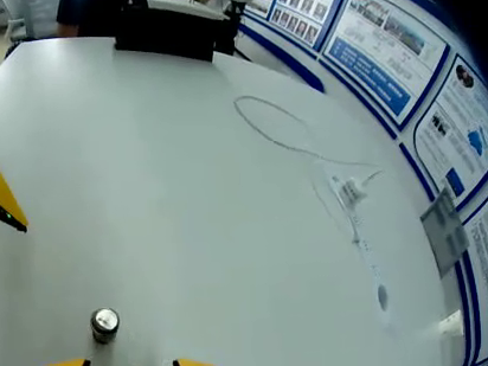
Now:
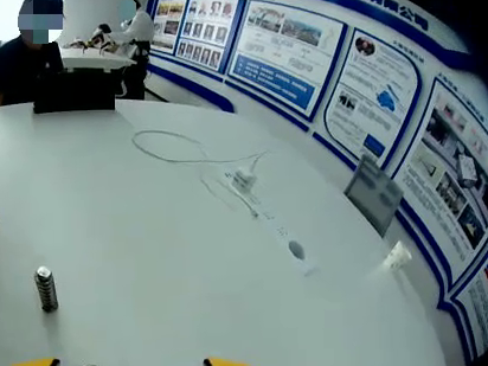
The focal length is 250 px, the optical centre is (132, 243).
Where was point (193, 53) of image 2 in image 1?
[288, 23]
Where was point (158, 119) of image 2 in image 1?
[263, 86]
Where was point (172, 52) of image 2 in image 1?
[265, 16]
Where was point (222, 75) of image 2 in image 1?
[316, 52]
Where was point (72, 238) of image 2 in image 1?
[150, 234]
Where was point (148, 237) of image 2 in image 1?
[247, 251]
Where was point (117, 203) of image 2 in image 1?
[215, 189]
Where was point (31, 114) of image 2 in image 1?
[111, 50]
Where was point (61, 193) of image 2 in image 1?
[141, 160]
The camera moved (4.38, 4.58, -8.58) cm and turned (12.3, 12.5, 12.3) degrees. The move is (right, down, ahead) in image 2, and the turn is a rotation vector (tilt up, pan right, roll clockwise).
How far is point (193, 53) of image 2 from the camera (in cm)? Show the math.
Match in image 1: (288, 23)
Lens distortion: too large to triangulate
Depth ~ 248.5 cm
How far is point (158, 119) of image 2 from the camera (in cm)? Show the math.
Match in image 1: (263, 86)
Lens distortion: too large to triangulate
Depth ~ 64.7 cm
